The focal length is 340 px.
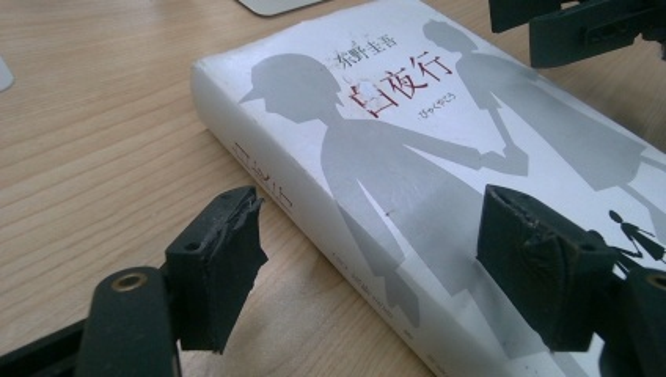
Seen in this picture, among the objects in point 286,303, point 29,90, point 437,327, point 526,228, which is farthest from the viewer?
point 29,90

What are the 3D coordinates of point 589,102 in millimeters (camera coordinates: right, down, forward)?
(193, -65, 254)

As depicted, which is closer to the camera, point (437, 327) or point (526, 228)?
point (526, 228)

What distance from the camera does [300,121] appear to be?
13.2 cm

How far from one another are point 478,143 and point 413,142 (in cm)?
2.9

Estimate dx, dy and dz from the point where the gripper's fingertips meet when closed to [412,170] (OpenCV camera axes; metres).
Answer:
(0.020, -0.014, 0.014)

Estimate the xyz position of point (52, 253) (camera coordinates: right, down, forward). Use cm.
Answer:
(-10.3, 2.4, 12.4)

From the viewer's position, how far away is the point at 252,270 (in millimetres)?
92

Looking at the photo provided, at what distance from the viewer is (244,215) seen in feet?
0.28

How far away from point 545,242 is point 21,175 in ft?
0.61

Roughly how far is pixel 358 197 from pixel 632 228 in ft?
0.34

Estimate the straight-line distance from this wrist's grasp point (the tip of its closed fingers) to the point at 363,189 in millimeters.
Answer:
9

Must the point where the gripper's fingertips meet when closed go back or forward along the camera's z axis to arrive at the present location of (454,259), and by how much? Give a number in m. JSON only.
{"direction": "back", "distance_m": 0.020}

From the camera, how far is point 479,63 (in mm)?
177

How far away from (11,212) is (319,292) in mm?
122

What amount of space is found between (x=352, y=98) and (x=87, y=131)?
0.408 feet

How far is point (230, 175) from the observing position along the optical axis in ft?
0.52

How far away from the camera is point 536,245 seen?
72 mm

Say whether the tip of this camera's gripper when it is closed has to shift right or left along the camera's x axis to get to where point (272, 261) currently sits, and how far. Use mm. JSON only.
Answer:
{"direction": "left", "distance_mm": 34}

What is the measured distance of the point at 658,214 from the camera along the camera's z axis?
0.14m

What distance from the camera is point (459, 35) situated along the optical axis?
0.19 meters

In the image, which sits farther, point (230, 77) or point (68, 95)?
point (68, 95)

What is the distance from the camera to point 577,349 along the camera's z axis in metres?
0.07

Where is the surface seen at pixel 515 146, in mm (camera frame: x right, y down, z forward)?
(78, -18, 145)

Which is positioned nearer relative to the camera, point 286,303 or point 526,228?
point 526,228

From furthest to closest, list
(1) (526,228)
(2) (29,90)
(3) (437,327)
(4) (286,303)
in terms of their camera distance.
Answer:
(2) (29,90), (4) (286,303), (3) (437,327), (1) (526,228)
